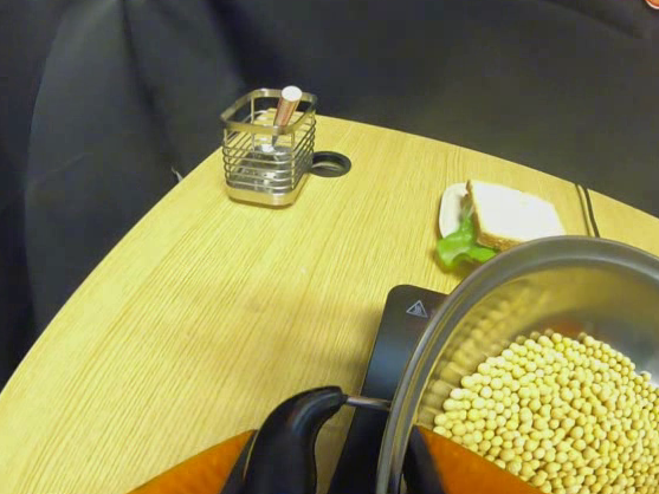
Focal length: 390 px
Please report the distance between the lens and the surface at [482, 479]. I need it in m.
The surface at [482, 479] sits about 0.083 m away.
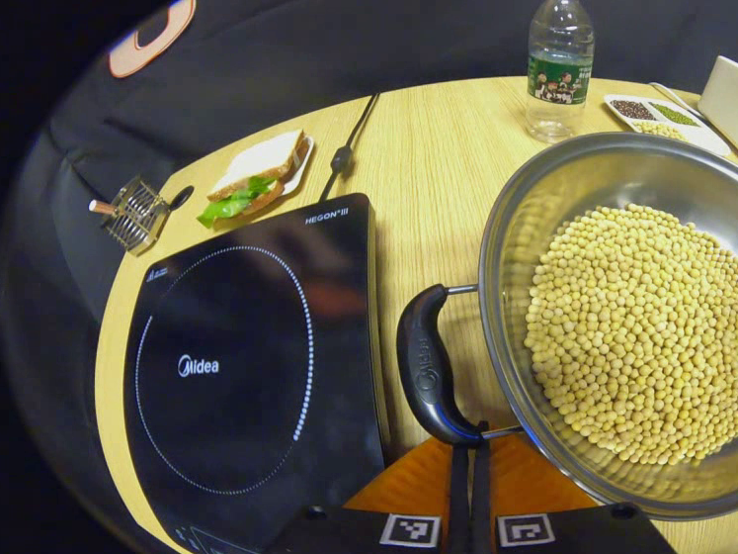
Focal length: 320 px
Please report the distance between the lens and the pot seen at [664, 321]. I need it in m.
The pot seen at [664, 321] sits about 0.090 m away.
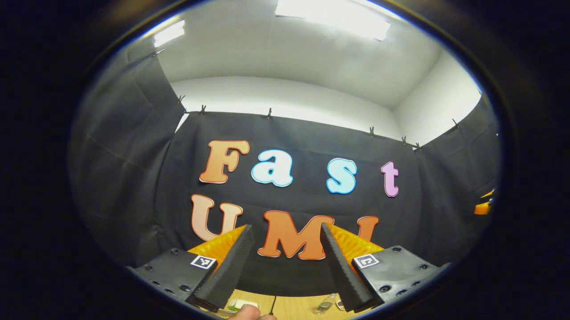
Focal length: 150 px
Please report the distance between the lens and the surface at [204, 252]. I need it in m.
The surface at [204, 252] sits about 0.071 m away.
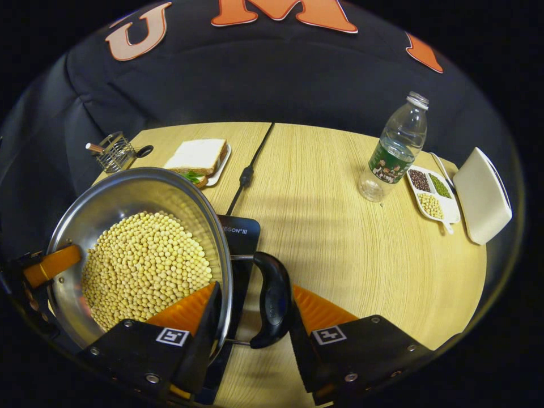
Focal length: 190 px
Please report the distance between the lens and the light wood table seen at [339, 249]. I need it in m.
The light wood table seen at [339, 249] sits about 0.263 m away.
